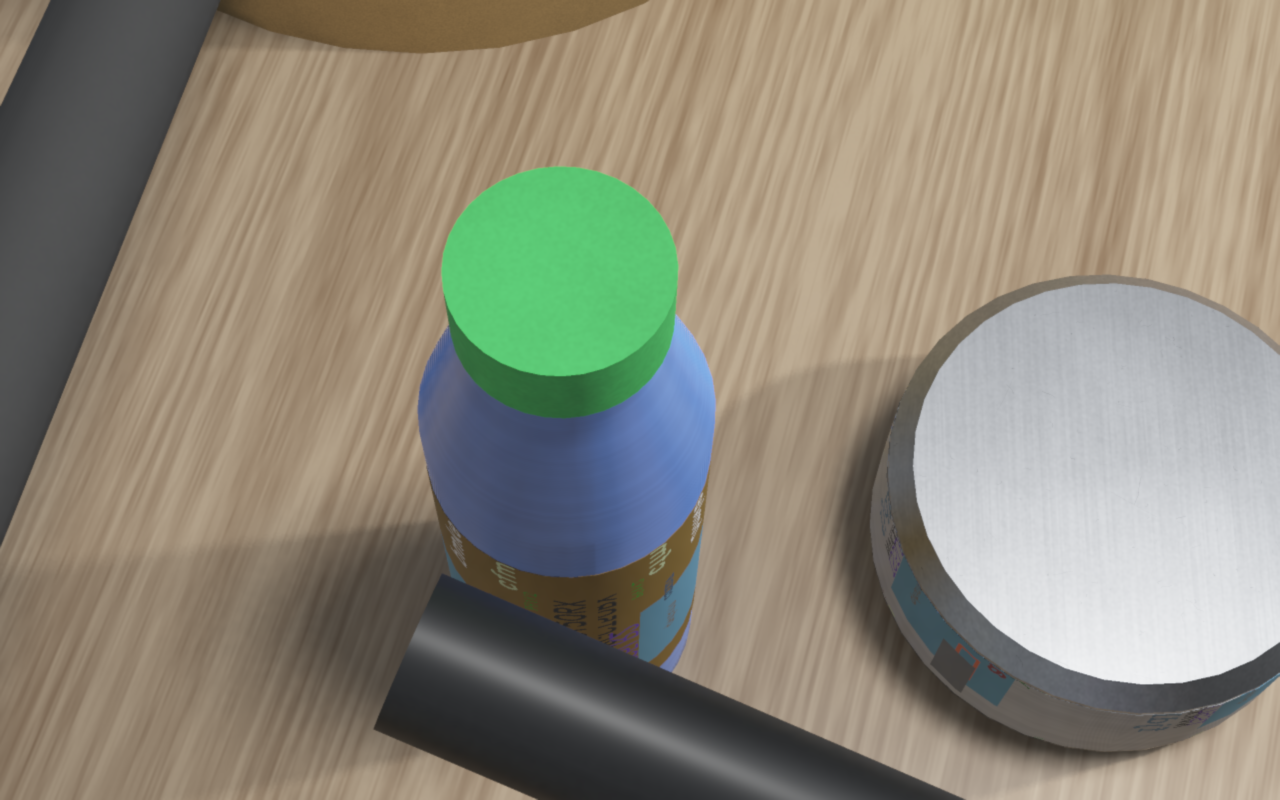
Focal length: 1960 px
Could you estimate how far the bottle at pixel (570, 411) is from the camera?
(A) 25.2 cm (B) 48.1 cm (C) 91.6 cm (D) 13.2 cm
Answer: (A) 25.2 cm
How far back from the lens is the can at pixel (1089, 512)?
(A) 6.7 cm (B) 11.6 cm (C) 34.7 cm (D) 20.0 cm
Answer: (C) 34.7 cm
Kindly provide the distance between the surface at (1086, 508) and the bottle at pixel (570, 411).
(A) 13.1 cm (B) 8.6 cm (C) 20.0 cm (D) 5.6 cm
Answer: (A) 13.1 cm
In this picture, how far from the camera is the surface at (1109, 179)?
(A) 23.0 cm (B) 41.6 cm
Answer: (B) 41.6 cm
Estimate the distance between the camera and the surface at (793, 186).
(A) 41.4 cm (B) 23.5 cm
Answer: (A) 41.4 cm
